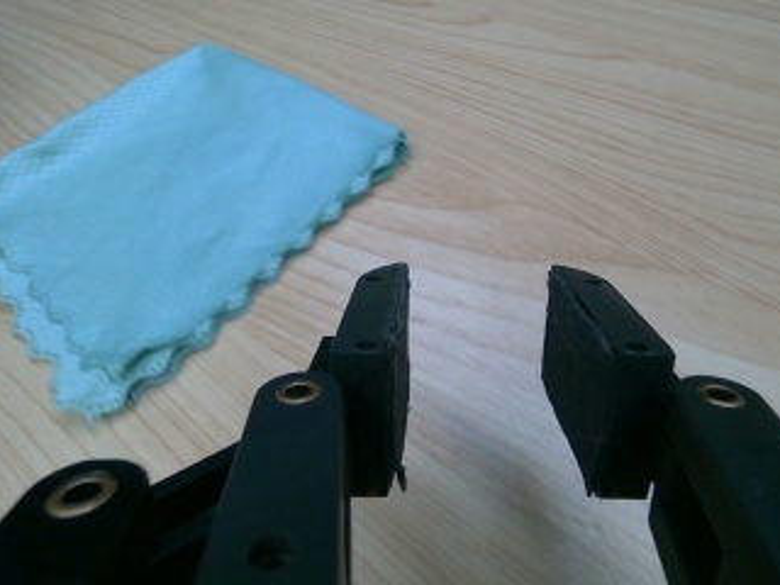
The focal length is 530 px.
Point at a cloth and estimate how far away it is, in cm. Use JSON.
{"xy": [164, 208], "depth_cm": 18.5}
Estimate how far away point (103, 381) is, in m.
0.147
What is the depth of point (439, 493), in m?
0.123
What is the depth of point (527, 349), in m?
0.143
